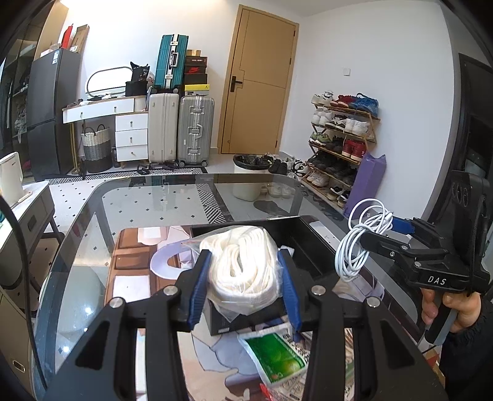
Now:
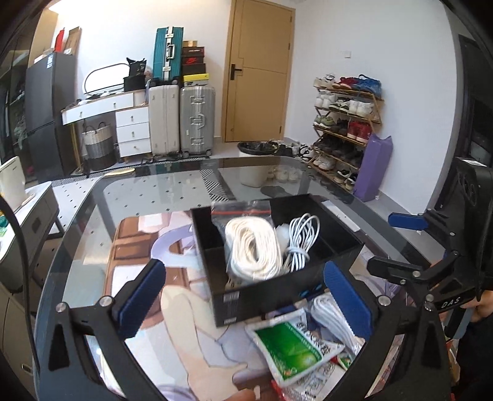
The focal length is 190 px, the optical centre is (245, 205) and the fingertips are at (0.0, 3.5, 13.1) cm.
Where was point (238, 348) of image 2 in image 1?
[230, 355]
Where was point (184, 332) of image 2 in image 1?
[181, 339]
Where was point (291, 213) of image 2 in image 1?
[282, 230]
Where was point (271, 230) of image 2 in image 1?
[263, 246]
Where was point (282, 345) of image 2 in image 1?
[270, 353]
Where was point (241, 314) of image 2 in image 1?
[234, 325]
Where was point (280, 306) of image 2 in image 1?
[269, 319]
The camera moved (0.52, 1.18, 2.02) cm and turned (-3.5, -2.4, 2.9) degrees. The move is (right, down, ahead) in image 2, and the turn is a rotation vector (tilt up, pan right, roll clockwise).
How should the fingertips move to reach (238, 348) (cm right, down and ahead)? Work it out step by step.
In image 1: (230, 355)
Lens distortion: too large to triangulate
Depth ~ 14.6 cm
Right of the camera ~ -0.6 cm
Down from the camera ~ 14.0 cm
From the fingertips = (right, down, depth) - fingertips = (-0.6, 14.0, 14.6) - (0.0, 3.5, 13.1) = (-0.6, 10.5, 1.5) cm
Between the fingers? no
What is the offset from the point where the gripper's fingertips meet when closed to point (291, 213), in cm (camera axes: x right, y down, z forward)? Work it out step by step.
In image 1: (282, 230)
Lens distortion: small
Corrected for the turn = (282, 230) rotated by (3.5, 2.4, -2.9) degrees = (291, 216)
Disparity in y = 216 - 213 = 3 px, too small to triangulate
Depth ~ 27.7 cm
Right of the camera ~ 7.0 cm
Down from the camera ~ 1.3 cm
From the fingertips = (right, down, depth) - fingertips = (7.0, 1.3, 27.7) - (0.0, 3.5, 13.1) = (7.0, -2.2, 14.6) cm
Between the fingers? no
